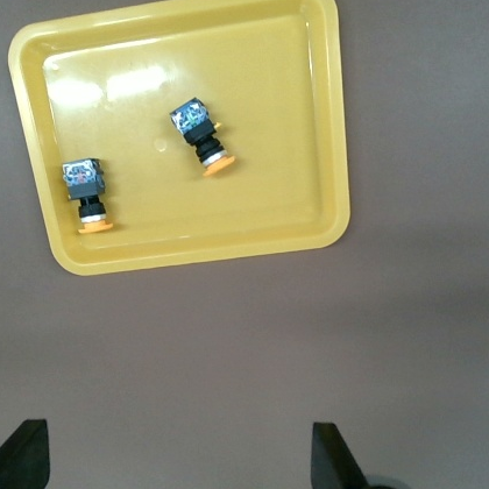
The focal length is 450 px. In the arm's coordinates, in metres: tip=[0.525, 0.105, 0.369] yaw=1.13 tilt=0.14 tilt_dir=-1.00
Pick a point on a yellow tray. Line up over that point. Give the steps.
Yellow tray: pixel (26, 57)
Spot straight below the gripper: (225, 248)
Gap right in the picture ~ -0.205 m
Gap up in the picture ~ 0.201 m
Picture right, in the arm's axes = (cos(yaw), sin(yaw)) = (cos(1.13), sin(1.13)) = (0.427, 0.904)
Picture up, in the arm's axes = (-sin(yaw), cos(yaw)) = (-0.904, 0.427)
Move = gap right * picture right + gap up * picture up = -0.205 * (0.427, 0.904) + 0.201 * (-0.904, 0.427) = (-0.269, -0.099) m
New position = tip + move = (0.525, 0.105) + (-0.269, -0.099) = (0.256, 0.006) m
Length of the move = sqrt((-0.269)**2 + (-0.099)**2) = 0.287 m
Lined up already (within 0.02 m)? 0.287 >= 0.02, so no
